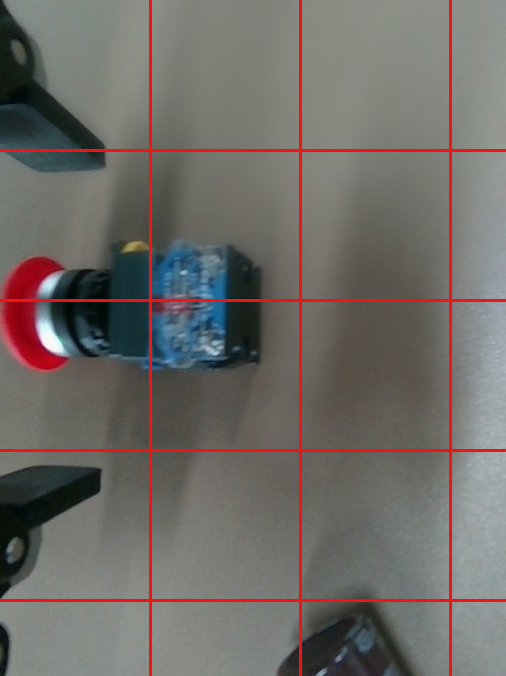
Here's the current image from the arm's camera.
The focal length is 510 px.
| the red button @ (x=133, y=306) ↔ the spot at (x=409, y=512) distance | 10 centimeters |
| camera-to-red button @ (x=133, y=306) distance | 15 centimeters |
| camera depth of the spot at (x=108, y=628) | 17 centimeters |
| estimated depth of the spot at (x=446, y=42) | 15 centimeters |
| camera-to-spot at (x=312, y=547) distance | 15 centimeters |
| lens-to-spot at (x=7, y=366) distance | 20 centimeters |
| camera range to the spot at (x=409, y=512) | 14 centimeters |
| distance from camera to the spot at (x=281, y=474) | 16 centimeters |
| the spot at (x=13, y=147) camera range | 14 centimeters |
